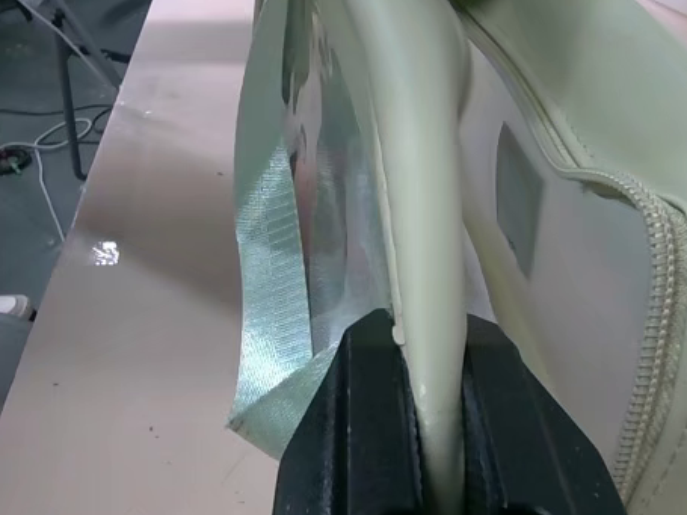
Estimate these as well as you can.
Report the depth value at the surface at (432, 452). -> Its depth is about 6.7 centimeters.
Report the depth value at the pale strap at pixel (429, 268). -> Its depth is about 7.6 centimeters.
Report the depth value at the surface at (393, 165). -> Its depth is about 8.5 centimeters.
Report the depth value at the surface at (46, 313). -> Its depth is about 26.9 centimeters.
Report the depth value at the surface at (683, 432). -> Its depth is about 7.9 centimeters.
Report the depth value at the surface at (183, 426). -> Its depth is about 23.1 centimeters.
